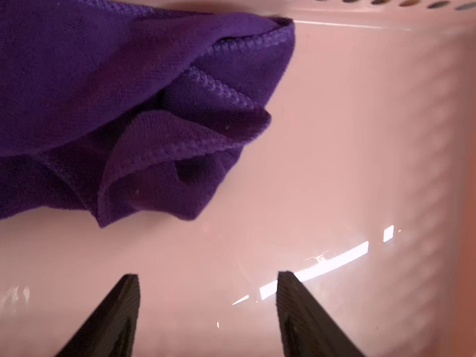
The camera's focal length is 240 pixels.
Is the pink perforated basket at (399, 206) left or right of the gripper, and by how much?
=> 118 millimeters right
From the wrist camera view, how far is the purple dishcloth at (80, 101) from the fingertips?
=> around 86 millimeters
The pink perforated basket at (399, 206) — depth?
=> around 146 millimeters
